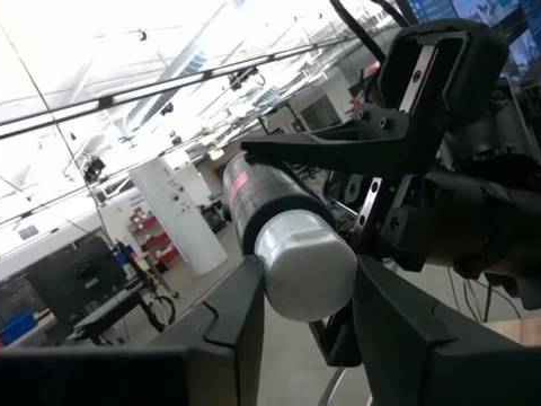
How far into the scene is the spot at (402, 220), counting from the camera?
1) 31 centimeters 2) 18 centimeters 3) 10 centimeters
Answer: 2
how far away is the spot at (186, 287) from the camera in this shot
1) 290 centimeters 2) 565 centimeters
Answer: 2
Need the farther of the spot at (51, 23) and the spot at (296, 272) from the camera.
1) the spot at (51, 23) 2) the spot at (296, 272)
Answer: 1
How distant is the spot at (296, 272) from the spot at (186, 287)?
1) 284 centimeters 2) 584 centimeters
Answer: 2
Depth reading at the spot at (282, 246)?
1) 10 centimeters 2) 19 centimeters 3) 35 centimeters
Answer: 1
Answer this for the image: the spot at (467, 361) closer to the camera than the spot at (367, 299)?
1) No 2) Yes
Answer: 2
